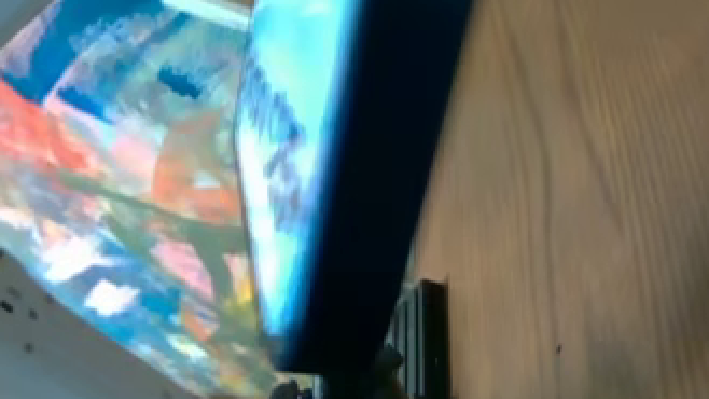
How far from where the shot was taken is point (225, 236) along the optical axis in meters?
1.188

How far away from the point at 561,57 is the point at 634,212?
0.167m

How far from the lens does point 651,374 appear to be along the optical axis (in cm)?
34.6

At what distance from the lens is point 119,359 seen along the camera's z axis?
0.390 metres

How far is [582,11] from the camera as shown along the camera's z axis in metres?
0.508

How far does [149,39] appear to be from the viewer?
87.8cm

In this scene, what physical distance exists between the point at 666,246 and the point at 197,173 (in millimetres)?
820

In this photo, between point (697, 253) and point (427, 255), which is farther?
point (427, 255)

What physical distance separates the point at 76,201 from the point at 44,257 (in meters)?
0.200

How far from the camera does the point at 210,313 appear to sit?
4.564 ft

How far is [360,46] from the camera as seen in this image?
55 millimetres

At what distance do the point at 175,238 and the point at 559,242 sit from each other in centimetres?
87.2

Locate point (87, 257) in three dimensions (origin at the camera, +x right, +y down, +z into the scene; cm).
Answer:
(-49.2, 10.7, 126.4)

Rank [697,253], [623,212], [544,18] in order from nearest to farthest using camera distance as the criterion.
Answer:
[697,253] → [623,212] → [544,18]

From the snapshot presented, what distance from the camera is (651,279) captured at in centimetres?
36.4

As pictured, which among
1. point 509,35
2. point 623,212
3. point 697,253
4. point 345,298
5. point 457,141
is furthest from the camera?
point 457,141

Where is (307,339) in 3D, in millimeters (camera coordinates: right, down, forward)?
(-5, 14, 72)

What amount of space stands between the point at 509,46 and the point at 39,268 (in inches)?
41.13

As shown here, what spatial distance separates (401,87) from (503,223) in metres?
0.485

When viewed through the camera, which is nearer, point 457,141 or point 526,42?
point 526,42

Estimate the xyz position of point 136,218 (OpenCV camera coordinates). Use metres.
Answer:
(-0.370, 0.033, 1.170)

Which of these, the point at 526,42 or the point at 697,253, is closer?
the point at 697,253

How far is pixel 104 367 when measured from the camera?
380mm
